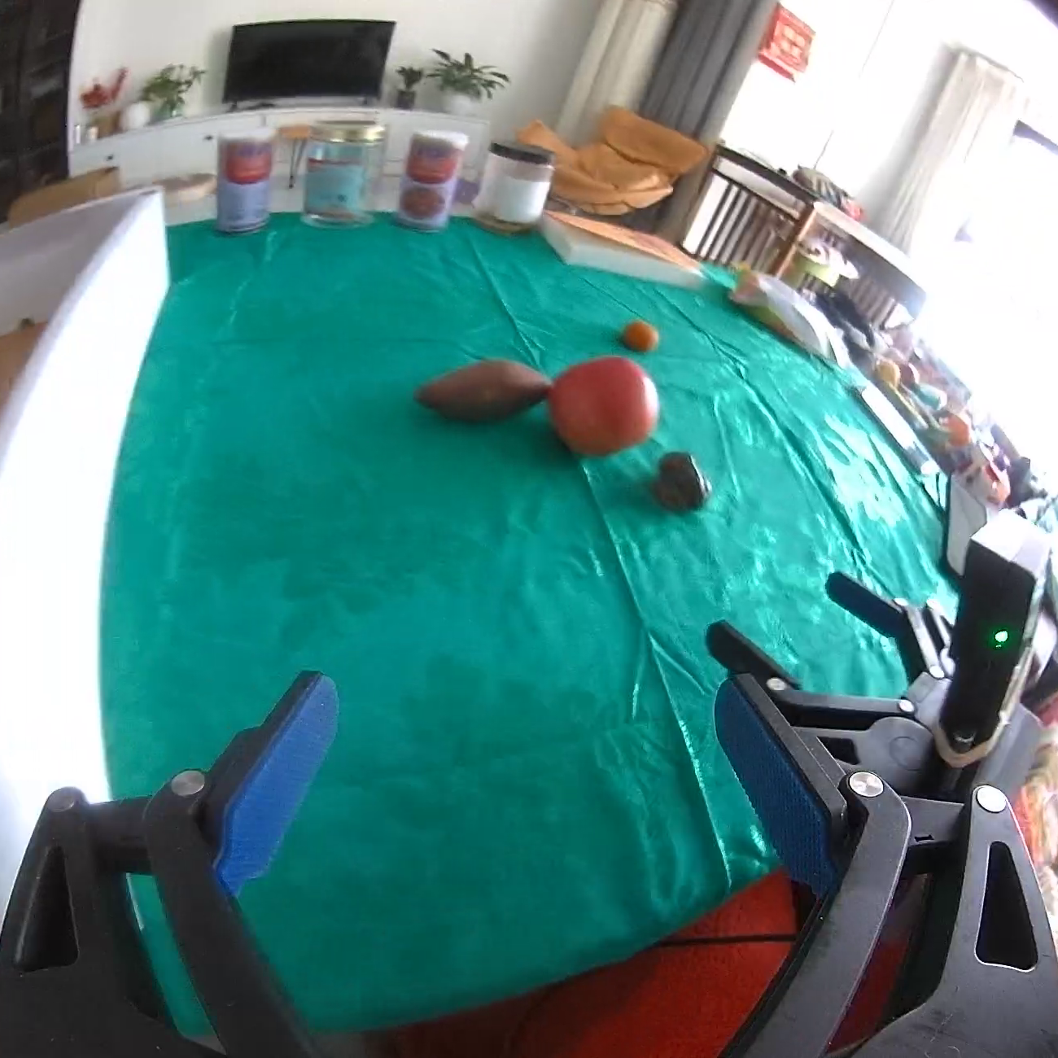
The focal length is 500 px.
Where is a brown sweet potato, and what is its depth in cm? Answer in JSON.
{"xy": [491, 391], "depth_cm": 29.4}
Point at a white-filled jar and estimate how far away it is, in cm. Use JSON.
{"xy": [518, 170], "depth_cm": 48.1}
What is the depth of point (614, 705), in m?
0.225
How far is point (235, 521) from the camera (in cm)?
22.6
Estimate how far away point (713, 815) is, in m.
0.201
